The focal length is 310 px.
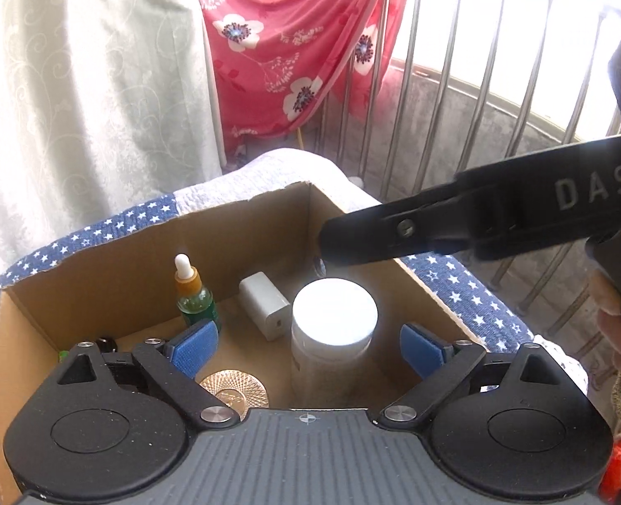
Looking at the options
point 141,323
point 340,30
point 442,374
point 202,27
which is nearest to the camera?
point 442,374

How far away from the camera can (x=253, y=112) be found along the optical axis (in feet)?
3.742

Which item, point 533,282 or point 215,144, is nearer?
point 533,282

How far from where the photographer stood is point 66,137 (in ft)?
1.735

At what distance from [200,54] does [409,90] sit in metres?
0.671

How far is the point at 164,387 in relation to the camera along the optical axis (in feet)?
0.224

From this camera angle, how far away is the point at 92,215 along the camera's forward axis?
27.18 inches

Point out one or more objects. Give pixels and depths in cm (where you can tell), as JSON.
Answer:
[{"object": "gold patterned disc", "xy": [234, 388]}, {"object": "white-lidded jar", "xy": [334, 312]}, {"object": "green dropper bottle", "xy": [194, 297], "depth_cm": 22.1}, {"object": "white charger block", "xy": [264, 305], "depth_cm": 25.9}, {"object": "open cardboard box", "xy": [114, 251]}]

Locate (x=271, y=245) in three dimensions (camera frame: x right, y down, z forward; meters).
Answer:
(-0.036, -0.006, 0.289)

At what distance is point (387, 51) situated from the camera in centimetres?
88.0

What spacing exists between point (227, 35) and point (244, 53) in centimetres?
10.9

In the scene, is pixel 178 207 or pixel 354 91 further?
pixel 354 91

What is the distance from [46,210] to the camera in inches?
21.63

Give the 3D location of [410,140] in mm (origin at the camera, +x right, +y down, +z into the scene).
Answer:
(346, -388, 991)

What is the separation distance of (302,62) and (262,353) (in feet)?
3.397

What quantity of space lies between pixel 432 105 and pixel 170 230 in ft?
3.010

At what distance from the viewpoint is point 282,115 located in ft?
3.724

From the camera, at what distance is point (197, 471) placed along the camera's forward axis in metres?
0.043
